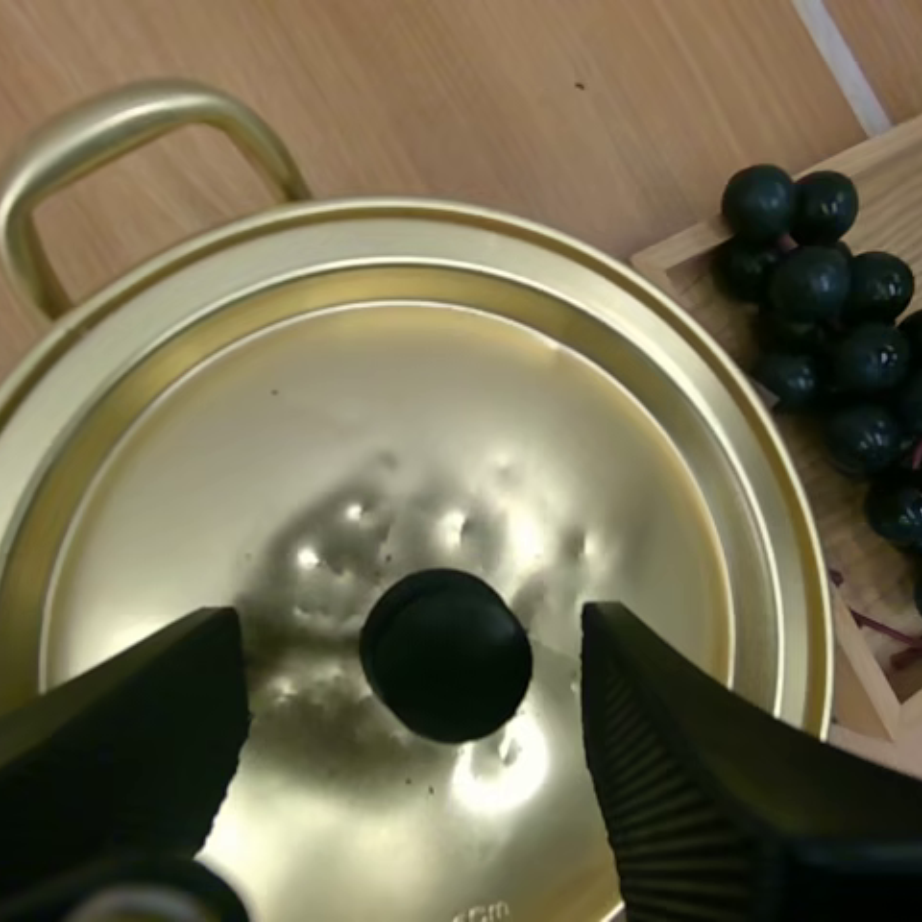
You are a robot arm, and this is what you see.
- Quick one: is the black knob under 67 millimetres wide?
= Yep
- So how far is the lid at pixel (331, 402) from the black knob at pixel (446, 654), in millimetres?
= 55
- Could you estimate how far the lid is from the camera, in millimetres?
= 142
